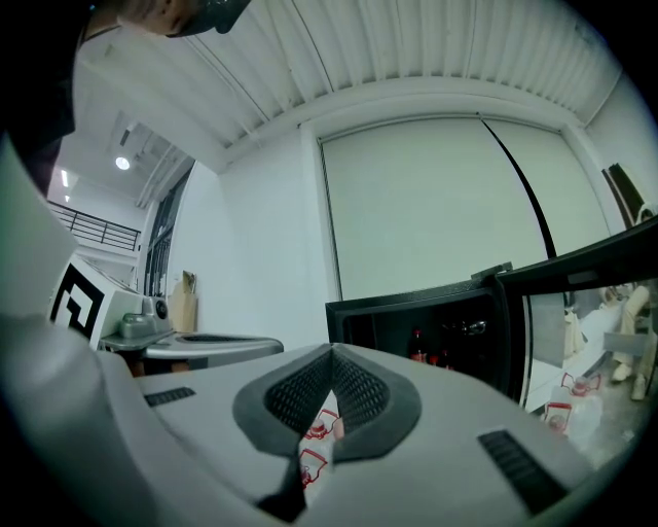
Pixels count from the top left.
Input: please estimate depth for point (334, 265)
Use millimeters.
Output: I'd say 1068 millimeters.
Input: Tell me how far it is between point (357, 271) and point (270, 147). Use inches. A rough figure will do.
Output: My estimate is 59 inches.
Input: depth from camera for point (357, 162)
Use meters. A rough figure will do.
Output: Around 1.23 meters.
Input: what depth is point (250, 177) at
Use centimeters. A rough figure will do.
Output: About 132 centimeters.
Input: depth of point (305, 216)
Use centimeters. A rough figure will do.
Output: 101 centimeters, roughly.
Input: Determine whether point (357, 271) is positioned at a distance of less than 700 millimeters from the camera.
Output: No
